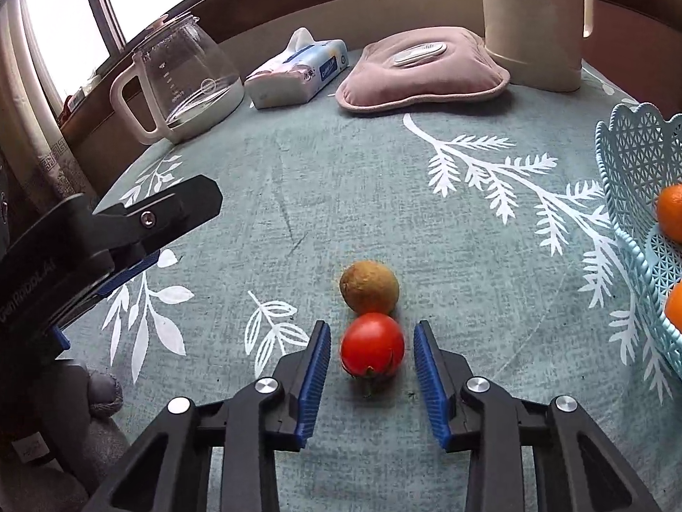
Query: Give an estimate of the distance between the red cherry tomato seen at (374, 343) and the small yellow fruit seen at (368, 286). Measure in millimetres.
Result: 26 millimetres
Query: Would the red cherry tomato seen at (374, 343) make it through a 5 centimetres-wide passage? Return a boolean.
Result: True
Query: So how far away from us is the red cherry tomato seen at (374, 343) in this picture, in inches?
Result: 4.3 inches
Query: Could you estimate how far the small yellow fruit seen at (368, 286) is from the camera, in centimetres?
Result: 12.5 centimetres
